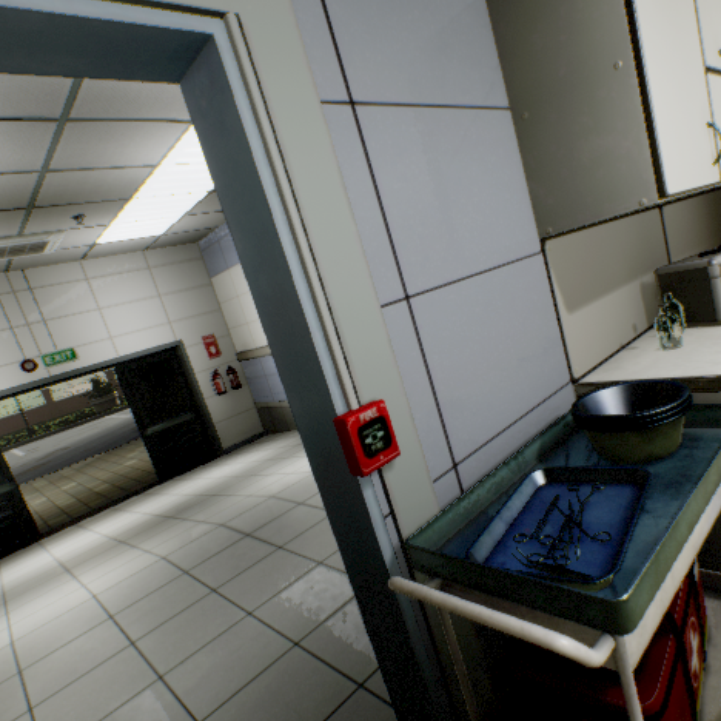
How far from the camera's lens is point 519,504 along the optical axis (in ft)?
4.19

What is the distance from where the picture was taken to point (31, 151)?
13.7ft

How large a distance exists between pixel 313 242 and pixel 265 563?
2.73 metres

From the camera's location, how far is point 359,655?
6.91 ft

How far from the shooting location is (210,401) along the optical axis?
939 centimetres

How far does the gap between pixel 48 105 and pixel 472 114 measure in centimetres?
330

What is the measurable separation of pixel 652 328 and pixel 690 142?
0.94 meters

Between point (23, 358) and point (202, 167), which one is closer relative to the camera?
point (202, 167)

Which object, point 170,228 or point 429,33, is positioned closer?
point 429,33

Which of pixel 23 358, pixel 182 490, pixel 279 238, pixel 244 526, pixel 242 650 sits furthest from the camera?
pixel 23 358

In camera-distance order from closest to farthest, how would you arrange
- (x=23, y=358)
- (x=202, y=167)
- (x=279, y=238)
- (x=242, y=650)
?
(x=279, y=238), (x=242, y=650), (x=202, y=167), (x=23, y=358)

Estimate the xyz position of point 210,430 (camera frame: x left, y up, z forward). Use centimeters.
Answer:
(279, -134, 939)

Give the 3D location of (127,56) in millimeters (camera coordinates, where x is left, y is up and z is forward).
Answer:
(456, 596, 1044)

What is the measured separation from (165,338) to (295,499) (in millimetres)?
5799

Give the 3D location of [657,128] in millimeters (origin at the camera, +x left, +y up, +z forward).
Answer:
(-855, 662, 1401)

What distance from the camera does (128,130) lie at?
4257 mm

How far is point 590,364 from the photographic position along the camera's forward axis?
1899mm

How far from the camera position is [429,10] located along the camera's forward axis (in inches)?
57.8

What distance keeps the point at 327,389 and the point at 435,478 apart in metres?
0.42

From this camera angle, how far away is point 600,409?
59.1 inches

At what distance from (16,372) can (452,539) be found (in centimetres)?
835

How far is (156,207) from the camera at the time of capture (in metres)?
6.59

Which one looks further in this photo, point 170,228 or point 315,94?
point 170,228
